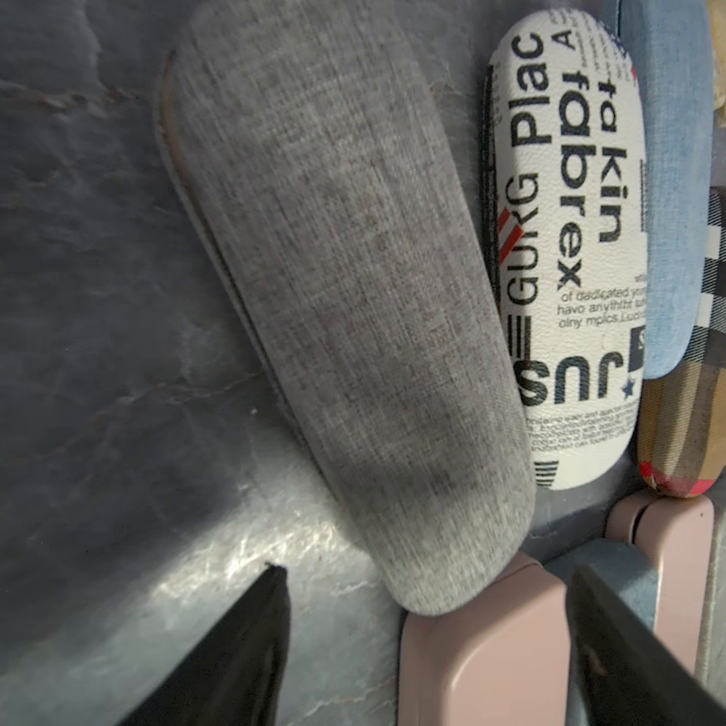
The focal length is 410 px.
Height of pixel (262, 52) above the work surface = 3.3 centimeters
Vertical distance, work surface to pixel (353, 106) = 3.7 centimeters
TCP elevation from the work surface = 4.5 centimeters
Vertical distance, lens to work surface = 11.6 centimeters
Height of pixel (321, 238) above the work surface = 3.4 centimeters
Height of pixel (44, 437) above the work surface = 0.0 centimeters
